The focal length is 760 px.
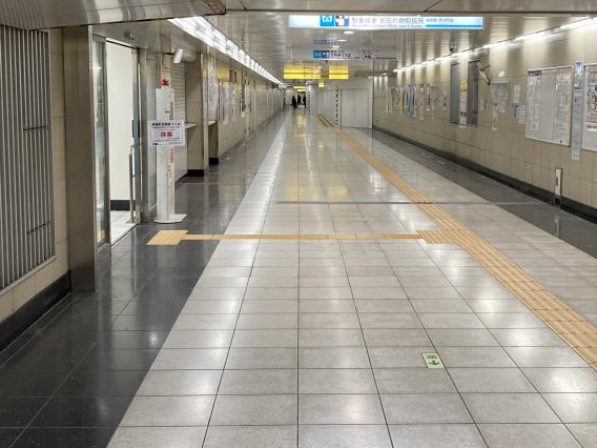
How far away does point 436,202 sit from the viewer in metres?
11.7

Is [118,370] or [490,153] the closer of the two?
[118,370]

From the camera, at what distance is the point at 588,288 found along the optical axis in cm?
648

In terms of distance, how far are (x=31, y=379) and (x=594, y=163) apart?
25.9 feet

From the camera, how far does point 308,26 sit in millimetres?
9086

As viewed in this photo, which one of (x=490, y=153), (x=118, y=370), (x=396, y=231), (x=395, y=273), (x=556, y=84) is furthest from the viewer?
(x=490, y=153)

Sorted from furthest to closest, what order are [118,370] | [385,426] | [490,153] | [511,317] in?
[490,153] > [511,317] > [118,370] > [385,426]

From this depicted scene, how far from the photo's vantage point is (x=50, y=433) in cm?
381

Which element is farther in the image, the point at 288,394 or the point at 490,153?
the point at 490,153

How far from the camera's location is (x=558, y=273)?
702 centimetres

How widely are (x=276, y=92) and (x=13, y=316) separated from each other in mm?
60482

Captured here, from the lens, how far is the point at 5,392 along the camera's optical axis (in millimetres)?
4346

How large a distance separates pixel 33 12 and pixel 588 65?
26.1ft

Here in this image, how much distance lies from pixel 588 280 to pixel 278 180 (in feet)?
28.5

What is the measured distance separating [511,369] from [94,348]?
8.74 ft

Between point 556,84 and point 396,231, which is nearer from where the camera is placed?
point 396,231

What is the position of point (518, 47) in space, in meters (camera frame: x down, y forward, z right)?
(-3.09, 13.07, 3.87)

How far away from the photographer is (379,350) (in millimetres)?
4964

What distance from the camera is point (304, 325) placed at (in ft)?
18.1

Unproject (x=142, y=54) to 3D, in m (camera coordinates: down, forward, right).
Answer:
(-2.12, 9.48, -1.94)

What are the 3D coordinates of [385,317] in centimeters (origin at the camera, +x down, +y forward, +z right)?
(69, 572, 65)

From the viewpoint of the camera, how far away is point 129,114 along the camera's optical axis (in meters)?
10.2

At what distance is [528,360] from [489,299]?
4.74ft
